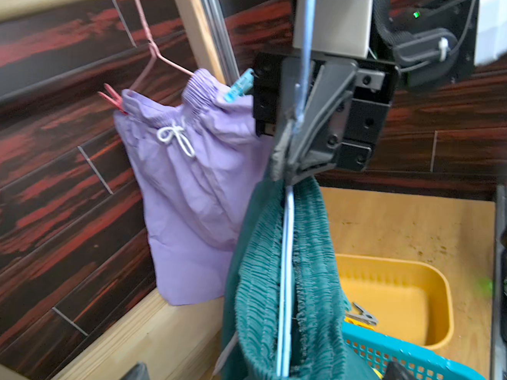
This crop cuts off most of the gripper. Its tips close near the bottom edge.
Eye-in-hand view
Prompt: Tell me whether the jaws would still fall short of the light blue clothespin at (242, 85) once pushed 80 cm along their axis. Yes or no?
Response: No

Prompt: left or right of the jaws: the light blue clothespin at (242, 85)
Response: left

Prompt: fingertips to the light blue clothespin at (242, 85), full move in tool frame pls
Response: Left: 2.5 cm, then up: 9.2 cm, then forward: 34.0 cm

